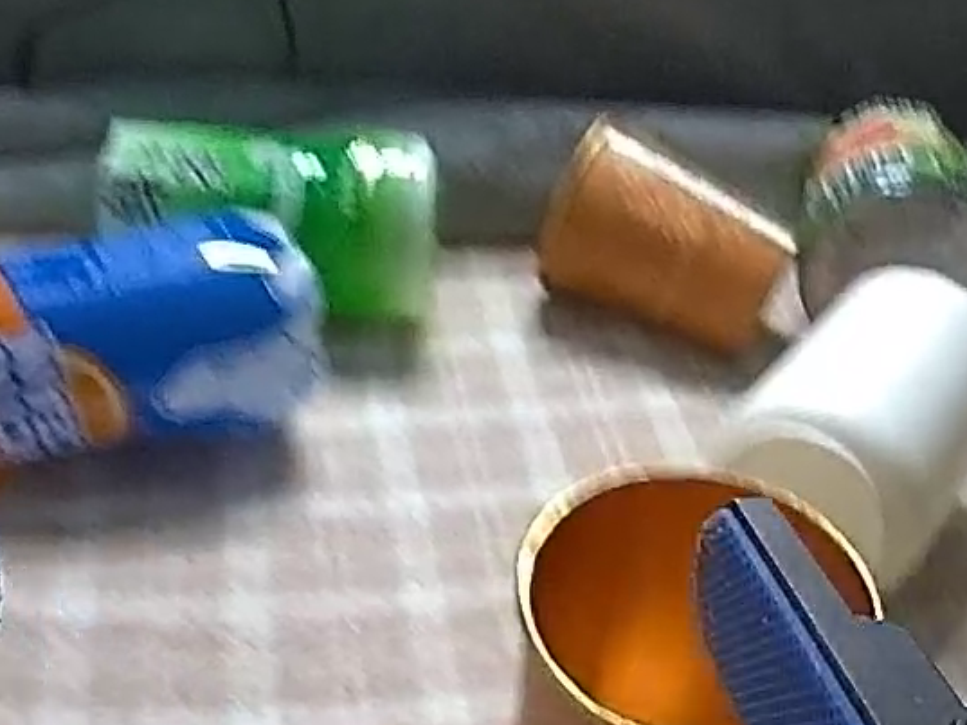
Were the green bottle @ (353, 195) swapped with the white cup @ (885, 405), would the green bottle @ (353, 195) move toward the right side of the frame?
yes
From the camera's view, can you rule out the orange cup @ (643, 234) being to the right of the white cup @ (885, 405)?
yes
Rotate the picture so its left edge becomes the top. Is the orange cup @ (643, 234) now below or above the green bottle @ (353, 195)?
below
